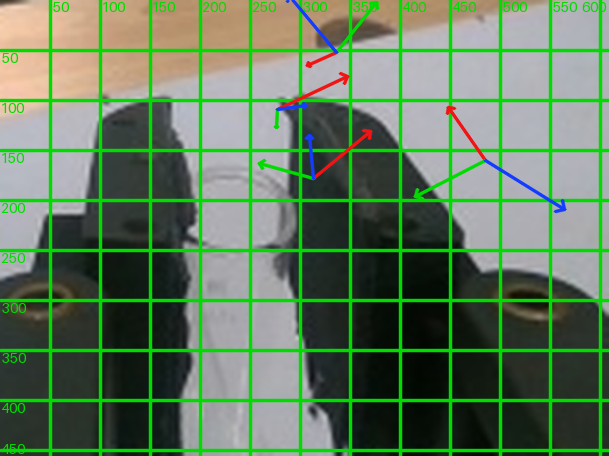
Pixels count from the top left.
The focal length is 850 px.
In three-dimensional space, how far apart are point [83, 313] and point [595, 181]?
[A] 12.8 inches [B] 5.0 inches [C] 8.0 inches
[A] 12.8 inches
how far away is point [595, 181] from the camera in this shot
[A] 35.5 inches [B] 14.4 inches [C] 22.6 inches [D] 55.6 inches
[B] 14.4 inches
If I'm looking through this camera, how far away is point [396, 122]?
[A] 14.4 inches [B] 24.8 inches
[A] 14.4 inches
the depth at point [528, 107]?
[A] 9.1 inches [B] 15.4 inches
[B] 15.4 inches
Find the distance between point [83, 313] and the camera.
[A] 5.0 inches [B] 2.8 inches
[B] 2.8 inches
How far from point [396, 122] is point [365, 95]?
0.8 inches.
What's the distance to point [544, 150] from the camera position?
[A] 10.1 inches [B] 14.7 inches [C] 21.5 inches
[B] 14.7 inches
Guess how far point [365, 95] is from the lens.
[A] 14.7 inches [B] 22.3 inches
[A] 14.7 inches
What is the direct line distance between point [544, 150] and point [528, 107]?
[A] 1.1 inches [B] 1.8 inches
[A] 1.1 inches
